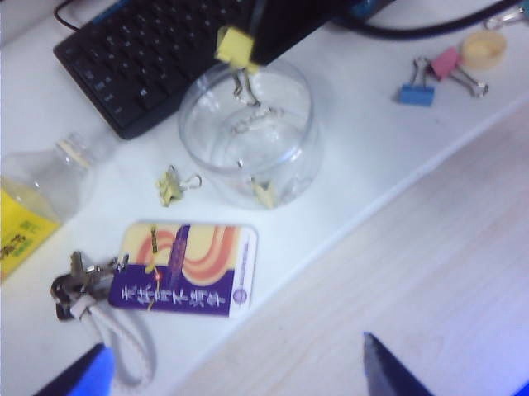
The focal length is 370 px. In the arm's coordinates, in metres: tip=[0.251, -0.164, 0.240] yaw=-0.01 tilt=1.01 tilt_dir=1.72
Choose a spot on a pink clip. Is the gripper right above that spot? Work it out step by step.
Pink clip: pixel (447, 61)
Going straight down, the gripper lands at: (327, 382)
Error right in the image ≈ 0.118 m
Error up in the image ≈ 0.236 m
Image right, in the arm's axes = (cos(yaw), sin(yaw)) = (cos(-0.01), sin(-0.01)) = (1.000, -0.010)
Image up, in the arm's axes = (-sin(yaw), cos(yaw)) = (0.010, 1.000)
Move = error right · image right + error up · image up = 0.118 · (1.000, -0.010) + 0.236 · (0.010, 1.000) = (0.120, 0.235) m
Target = tip + move = (0.251, -0.164) + (0.120, 0.235) = (0.371, 0.071) m
Length of the move = √(0.120² + 0.235²) = 0.264 m
Lined up (within 0.02 m)? 0.264 ≥ 0.02, so no
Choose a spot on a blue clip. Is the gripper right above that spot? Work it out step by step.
Blue clip: pixel (412, 94)
Going straight down, the gripper lands at: (327, 382)
Error right in the image ≈ 0.086 m
Error up in the image ≈ 0.209 m
Image right, in the arm's axes = (cos(yaw), sin(yaw)) = (cos(-0.01), sin(-0.01)) = (1.000, -0.010)
Image up, in the arm's axes = (-sin(yaw), cos(yaw)) = (0.010, 1.000)
Move = error right · image right + error up · image up = 0.086 · (1.000, -0.010) + 0.209 · (0.010, 1.000) = (0.088, 0.208) m
Target = tip + move = (0.251, -0.164) + (0.088, 0.208) = (0.339, 0.044) m
Length of the move = √(0.088² + 0.208²) = 0.226 m
Lined up (within 0.02 m)? 0.226 ≥ 0.02, so no
